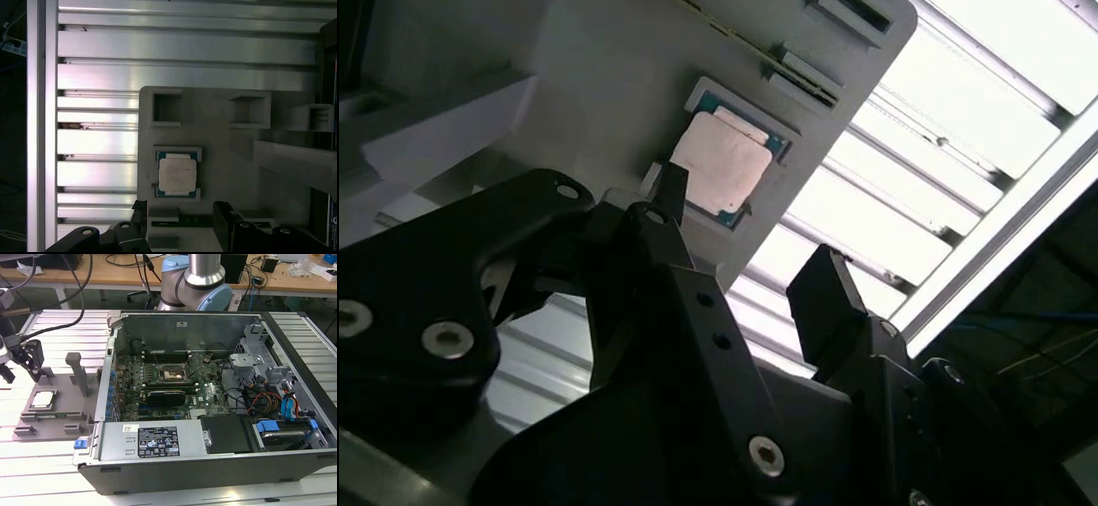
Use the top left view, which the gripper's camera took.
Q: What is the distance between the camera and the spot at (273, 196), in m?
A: ~0.258 metres
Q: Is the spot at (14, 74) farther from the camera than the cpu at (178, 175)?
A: yes
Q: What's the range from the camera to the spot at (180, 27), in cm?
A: ~25.3 centimetres
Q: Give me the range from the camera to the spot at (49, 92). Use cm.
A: ~25.1 centimetres
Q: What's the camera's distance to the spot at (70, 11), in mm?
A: ~250 millimetres
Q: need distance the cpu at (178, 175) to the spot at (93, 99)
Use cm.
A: ~13.7 centimetres
